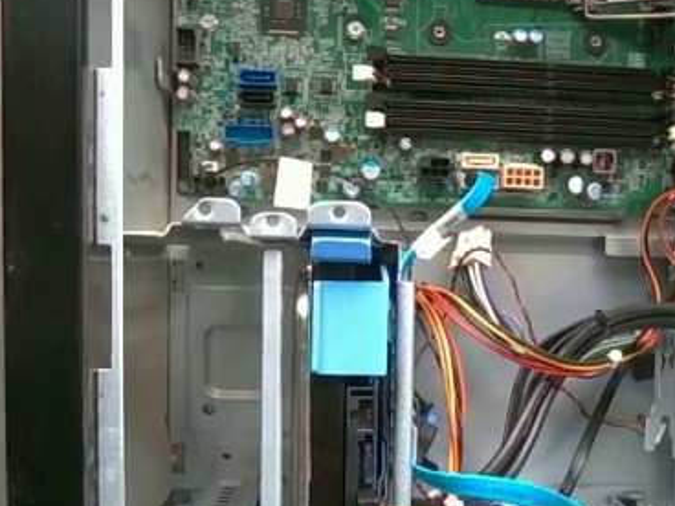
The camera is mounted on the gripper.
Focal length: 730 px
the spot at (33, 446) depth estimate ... 19.0 centimeters
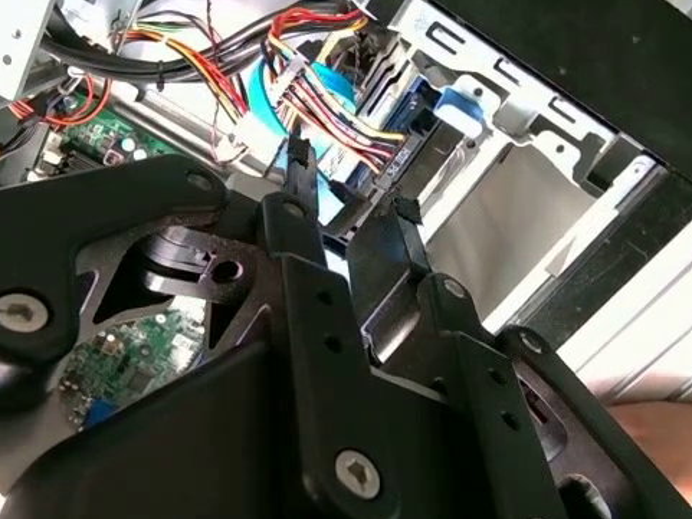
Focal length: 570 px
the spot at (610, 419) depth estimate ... 11.0 centimeters
